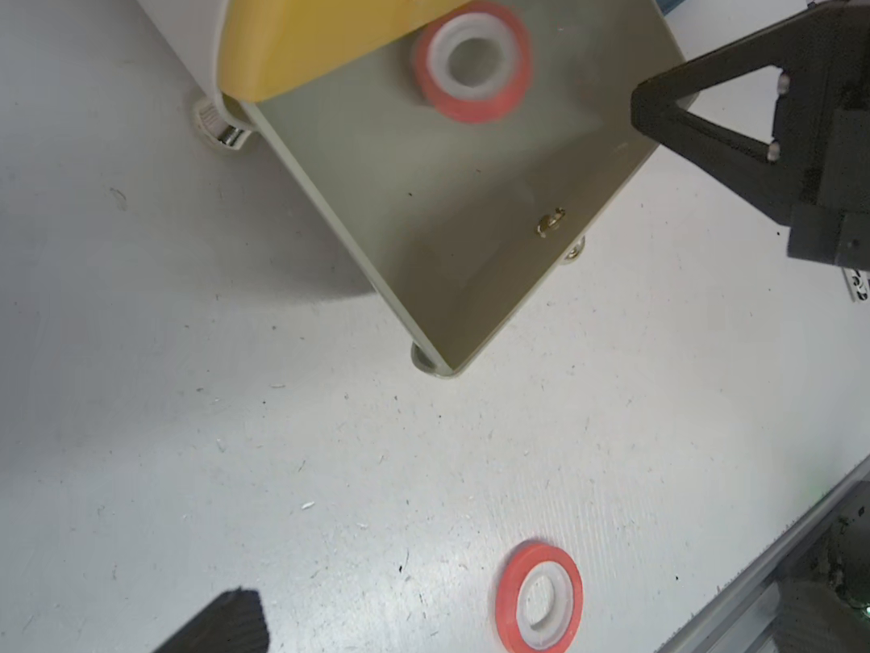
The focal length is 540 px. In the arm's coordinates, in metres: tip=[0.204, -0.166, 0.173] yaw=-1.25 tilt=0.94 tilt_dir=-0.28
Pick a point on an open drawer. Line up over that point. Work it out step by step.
Open drawer: pixel (428, 212)
Going straight down, the gripper lands at: (250, 512)
Offset right in the image ≈ 0.063 m
Offset up in the image ≈ 0.126 m
Image right, in the arm's axes = (cos(yaw), sin(yaw)) = (cos(-1.25), sin(-1.25)) = (0.315, -0.949)
Image up, in the arm's axes = (-sin(yaw), cos(yaw)) = (0.949, 0.315)
Move = offset right × image right + offset up × image up = 0.063 × (0.315, -0.949) + 0.126 × (0.949, 0.315) = (0.139, -0.020) m
Target = tip + move = (0.204, -0.166) + (0.139, -0.020) = (0.343, -0.186) m
Length of the move = √(0.139² + (-0.020)²) = 0.140 m
Already lined up (within 0.02 m)? 0.140 ≥ 0.02, so no
